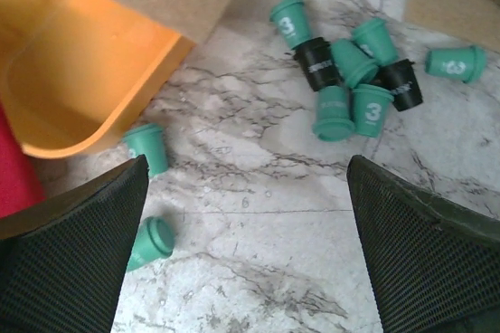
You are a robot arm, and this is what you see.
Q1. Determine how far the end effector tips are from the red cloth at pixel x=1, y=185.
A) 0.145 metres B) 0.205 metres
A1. B

